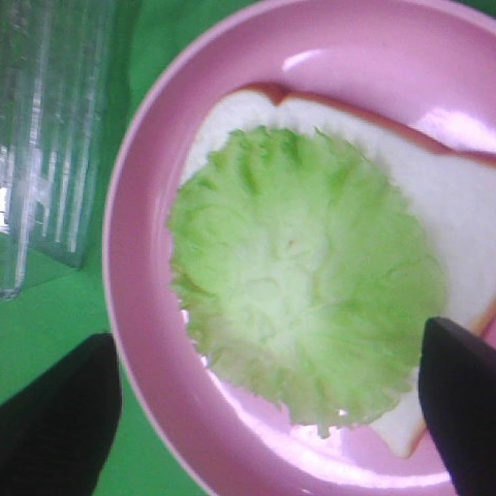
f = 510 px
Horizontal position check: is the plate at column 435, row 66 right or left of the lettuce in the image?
Right.

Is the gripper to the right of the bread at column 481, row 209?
No.

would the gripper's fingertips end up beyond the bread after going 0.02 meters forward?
No.

